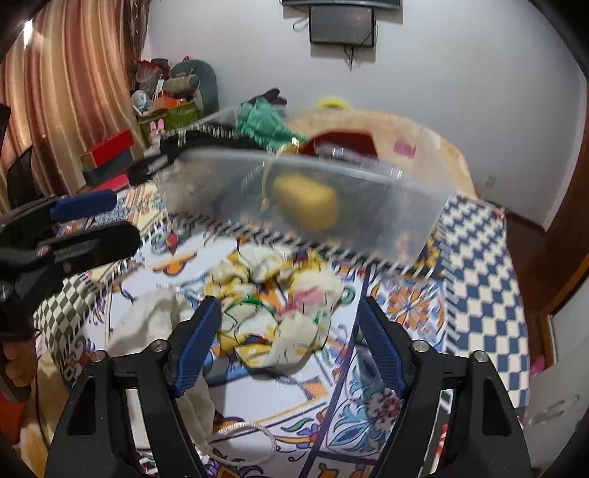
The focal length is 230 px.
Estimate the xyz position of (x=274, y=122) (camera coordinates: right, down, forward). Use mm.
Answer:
(-16, -142, 238)

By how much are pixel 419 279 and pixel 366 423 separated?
10.8cm

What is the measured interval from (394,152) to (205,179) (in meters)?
0.60

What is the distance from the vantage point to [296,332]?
108 mm

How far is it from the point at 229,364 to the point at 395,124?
81.0 centimetres

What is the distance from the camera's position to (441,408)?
0.08 meters

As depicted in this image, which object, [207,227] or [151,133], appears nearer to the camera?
[207,227]

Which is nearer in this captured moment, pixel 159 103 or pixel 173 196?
pixel 173 196

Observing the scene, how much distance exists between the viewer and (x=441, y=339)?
11.5 centimetres

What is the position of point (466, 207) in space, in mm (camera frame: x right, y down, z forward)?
(211, -43, 206)

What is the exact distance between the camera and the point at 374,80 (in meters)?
1.09

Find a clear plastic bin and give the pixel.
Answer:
[416,213]

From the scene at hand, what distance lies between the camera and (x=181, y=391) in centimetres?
6.1

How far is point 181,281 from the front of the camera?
0.16 meters

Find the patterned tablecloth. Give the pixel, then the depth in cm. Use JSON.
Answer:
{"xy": [475, 257], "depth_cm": 15.5}

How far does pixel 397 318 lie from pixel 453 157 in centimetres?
74.9

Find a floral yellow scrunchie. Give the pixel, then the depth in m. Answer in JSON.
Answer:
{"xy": [272, 294], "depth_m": 0.148}

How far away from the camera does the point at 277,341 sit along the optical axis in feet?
0.34

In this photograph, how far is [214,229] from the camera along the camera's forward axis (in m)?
0.20

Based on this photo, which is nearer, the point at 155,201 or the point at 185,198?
the point at 185,198
